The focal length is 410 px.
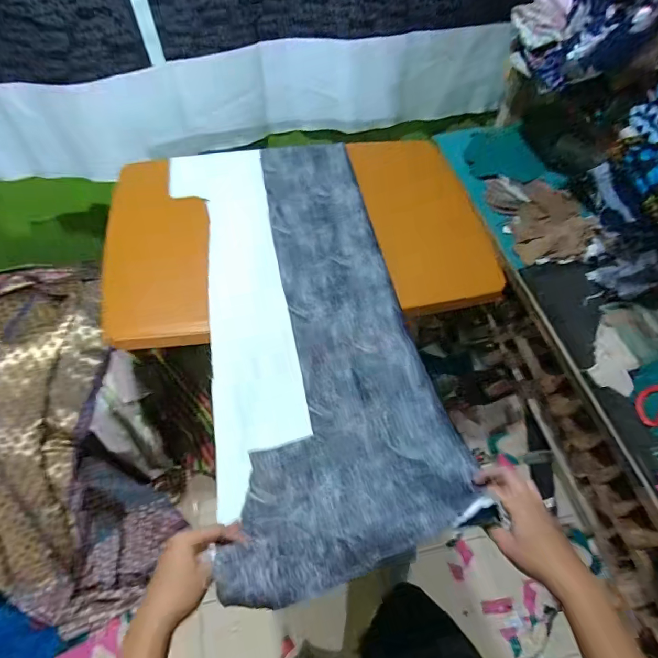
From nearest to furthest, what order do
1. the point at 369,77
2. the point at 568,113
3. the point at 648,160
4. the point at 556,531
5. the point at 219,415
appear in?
the point at 556,531, the point at 219,415, the point at 648,160, the point at 568,113, the point at 369,77

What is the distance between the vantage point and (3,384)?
0.786 m

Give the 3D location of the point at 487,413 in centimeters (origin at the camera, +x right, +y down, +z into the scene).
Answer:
(56.1, 29.9, 145.5)

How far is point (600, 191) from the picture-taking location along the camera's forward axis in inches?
28.86

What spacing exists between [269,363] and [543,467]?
1089 millimetres

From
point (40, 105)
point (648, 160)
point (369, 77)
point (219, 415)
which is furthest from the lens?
point (369, 77)

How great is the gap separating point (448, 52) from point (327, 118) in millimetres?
353

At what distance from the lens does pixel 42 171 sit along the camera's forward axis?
3.388 feet

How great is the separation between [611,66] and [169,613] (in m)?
1.015

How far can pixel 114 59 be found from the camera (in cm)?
86.8

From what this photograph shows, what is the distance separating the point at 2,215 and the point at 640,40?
1533mm

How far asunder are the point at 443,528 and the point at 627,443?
0.535 metres

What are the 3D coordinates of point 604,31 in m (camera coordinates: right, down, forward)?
(0.474, -0.513, 0.709)

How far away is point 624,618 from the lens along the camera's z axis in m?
1.099

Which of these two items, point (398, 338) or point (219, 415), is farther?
point (398, 338)

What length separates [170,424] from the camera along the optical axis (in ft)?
3.861

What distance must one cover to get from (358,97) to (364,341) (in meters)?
0.777

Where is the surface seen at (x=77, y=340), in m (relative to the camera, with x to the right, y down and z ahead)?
(-0.525, 0.024, 0.861)

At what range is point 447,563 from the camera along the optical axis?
118.4 cm

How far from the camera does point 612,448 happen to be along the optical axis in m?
0.807

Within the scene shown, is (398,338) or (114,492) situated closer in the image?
(398,338)

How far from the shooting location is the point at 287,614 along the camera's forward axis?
3.628 feet

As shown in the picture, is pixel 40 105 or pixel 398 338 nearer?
pixel 398 338
